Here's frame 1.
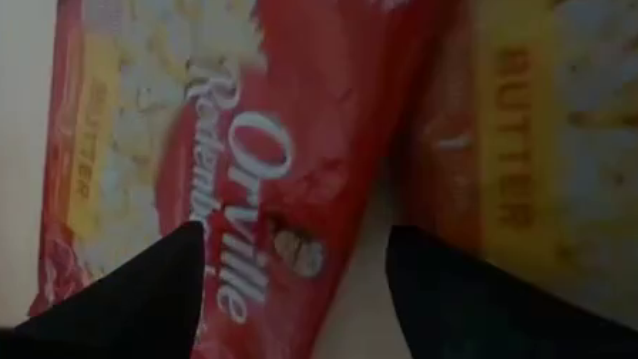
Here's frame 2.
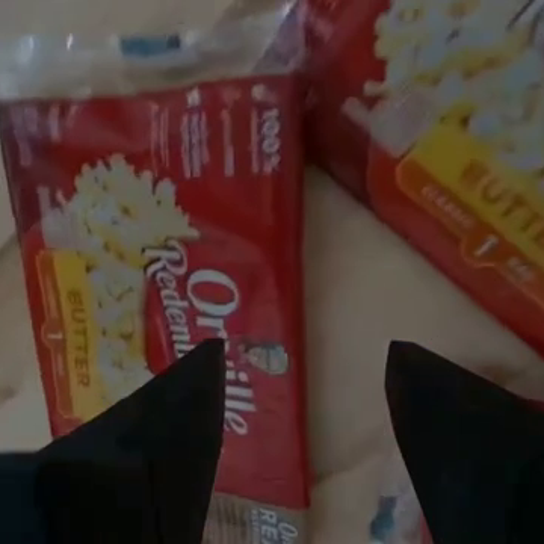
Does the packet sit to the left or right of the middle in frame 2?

Left.

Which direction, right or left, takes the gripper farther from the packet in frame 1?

Left.

